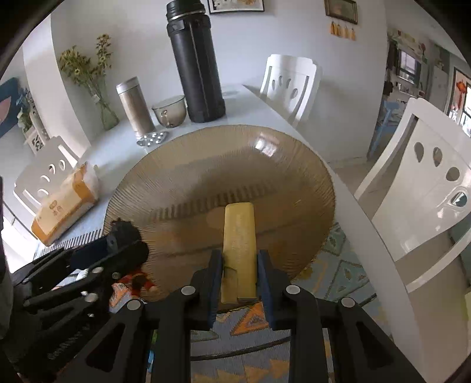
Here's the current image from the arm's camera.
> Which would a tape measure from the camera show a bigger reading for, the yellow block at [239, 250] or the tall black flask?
the tall black flask
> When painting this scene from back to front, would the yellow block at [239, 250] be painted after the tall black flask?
yes
